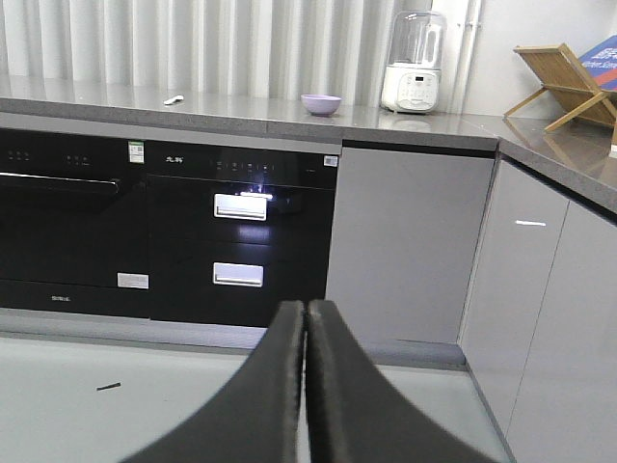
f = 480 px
Identify the one closer to the camera: pixel (117, 56) or pixel (59, 378).
a) pixel (117, 56)
b) pixel (59, 378)
Answer:
b
Along the viewing direction, how far away is pixel (196, 436)?
a) 6 centimetres
b) 13 centimetres
Answer:
a
How much distance lies between pixel (59, 378) and pixel (457, 215), point to point?
a) 134 centimetres
b) 575 centimetres
c) 1191 centimetres
d) 277 centimetres
Answer:
a
Depth to pixel (457, 215), please.
a) 69 centimetres
b) 150 centimetres
Answer:
b
If you stretched a string from pixel (527, 308) straight to pixel (117, 56), how long would it be?
a) 125 centimetres
b) 179 centimetres
Answer:
b
